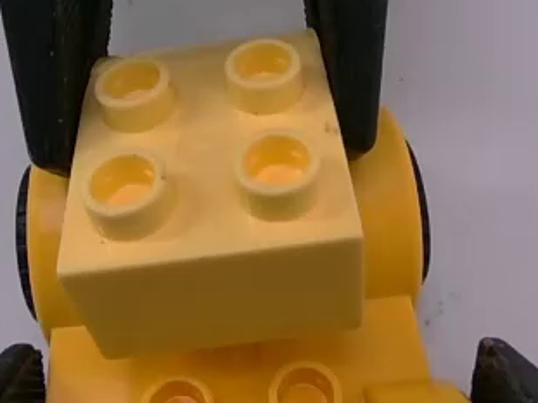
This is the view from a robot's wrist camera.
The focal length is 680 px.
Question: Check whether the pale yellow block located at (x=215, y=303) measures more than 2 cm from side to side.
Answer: Yes.

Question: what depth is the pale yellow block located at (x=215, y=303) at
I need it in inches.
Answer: It's about 3.1 in away.

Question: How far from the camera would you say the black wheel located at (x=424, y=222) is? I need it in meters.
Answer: Roughly 0.105 m from the viewpoint.

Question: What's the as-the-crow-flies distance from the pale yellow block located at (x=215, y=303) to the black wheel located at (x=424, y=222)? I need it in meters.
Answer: I'd say 0.041 m.

